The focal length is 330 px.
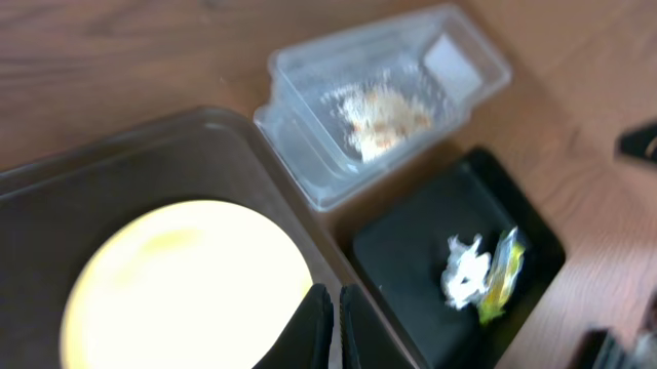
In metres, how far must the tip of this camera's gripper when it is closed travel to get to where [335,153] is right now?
0.204

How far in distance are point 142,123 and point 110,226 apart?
0.350 ft

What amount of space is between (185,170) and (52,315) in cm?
15.1

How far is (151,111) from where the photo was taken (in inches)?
13.27

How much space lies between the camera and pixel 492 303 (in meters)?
0.366

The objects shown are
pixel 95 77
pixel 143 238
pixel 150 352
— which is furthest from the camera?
pixel 95 77

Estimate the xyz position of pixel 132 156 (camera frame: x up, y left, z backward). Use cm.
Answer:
(2.7, 18.7, -31.2)

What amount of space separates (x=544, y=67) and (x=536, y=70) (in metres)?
0.036

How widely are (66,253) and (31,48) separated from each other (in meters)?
0.210

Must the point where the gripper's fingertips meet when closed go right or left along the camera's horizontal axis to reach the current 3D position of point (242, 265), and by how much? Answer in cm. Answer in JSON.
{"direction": "left", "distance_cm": 8.0}

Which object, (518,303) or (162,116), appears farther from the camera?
(518,303)

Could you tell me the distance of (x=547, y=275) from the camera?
1.343 ft

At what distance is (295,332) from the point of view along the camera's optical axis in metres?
0.067

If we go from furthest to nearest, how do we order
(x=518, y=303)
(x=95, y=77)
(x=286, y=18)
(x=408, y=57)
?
(x=408, y=57) → (x=286, y=18) → (x=518, y=303) → (x=95, y=77)

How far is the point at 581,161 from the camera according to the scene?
57.9 centimetres

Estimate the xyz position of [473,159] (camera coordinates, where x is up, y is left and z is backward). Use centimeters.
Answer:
(3.6, -20.0, -46.7)

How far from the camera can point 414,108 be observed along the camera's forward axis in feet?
1.537

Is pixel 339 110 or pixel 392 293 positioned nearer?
pixel 392 293

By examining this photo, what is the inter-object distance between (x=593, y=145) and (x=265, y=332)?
26.35 inches

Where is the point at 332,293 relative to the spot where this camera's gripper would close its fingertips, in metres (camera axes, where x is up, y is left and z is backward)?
(-0.072, -0.001, -0.227)

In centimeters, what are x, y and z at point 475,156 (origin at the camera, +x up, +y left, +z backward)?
(4.0, -20.1, -46.4)

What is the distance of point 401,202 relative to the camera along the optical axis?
1.306 ft

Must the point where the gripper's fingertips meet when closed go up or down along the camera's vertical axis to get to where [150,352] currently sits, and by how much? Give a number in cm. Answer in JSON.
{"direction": "down", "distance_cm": 9.5}

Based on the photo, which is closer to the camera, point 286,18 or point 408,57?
point 286,18

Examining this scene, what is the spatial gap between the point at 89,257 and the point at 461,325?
1.183ft

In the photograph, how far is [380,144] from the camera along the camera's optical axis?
0.414 metres

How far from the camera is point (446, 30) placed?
466 millimetres
